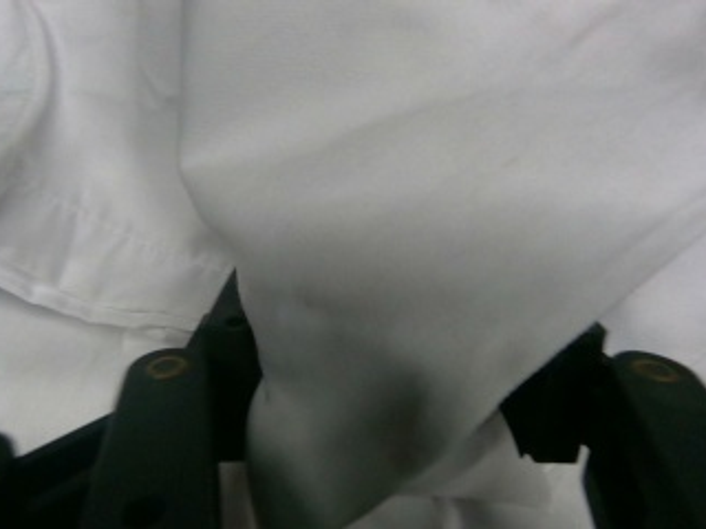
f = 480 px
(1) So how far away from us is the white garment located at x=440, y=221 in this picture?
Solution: The white garment located at x=440, y=221 sits 7.5 centimetres from the camera.
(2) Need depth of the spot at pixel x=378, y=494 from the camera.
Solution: The z-distance from the camera to the spot at pixel x=378, y=494 is 8.0 centimetres.
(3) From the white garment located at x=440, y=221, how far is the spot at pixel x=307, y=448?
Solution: Between the white garment located at x=440, y=221 and the spot at pixel x=307, y=448, the distance is 4.4 centimetres.
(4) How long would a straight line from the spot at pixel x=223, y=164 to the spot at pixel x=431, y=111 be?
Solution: The straight-line distance between the spot at pixel x=223, y=164 and the spot at pixel x=431, y=111 is 3.8 centimetres.
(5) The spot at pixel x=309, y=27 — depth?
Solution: The spot at pixel x=309, y=27 lies at roughly 8.2 centimetres from the camera.
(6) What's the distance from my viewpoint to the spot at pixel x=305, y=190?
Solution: From where the picture was taken, the spot at pixel x=305, y=190 is about 8.0 centimetres away.
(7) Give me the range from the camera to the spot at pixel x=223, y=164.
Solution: Measured from the camera, the spot at pixel x=223, y=164 is 8.6 centimetres away.
